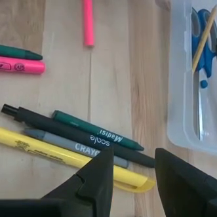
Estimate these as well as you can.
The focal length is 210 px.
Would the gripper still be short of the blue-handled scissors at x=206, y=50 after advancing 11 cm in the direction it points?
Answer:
Yes.
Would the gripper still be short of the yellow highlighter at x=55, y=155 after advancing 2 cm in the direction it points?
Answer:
Yes.
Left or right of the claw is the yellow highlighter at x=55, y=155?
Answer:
Left.
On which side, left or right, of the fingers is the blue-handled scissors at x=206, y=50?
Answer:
Right.
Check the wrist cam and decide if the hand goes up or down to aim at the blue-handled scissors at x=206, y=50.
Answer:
Up.
